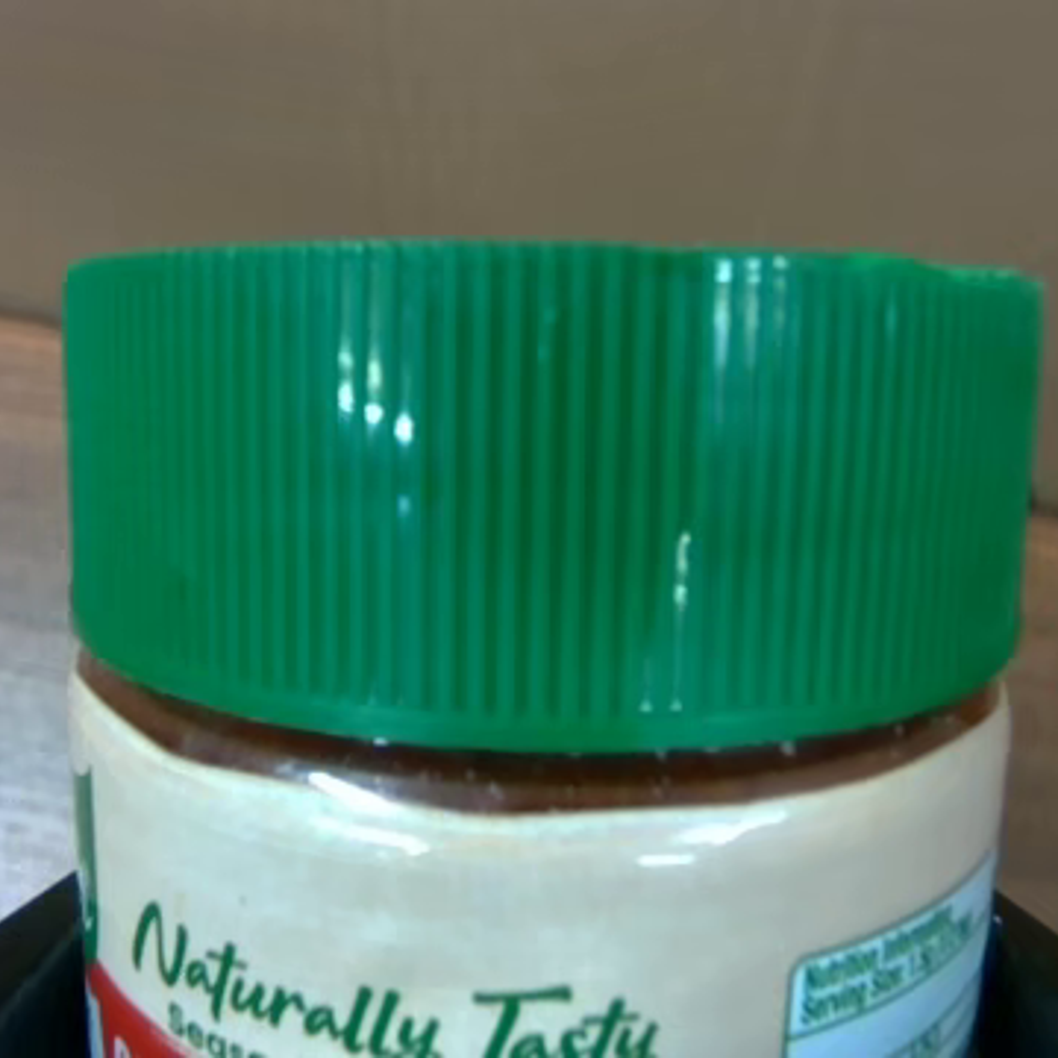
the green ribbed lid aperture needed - 28 mm
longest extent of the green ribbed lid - 68 mm
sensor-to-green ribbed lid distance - 54 mm
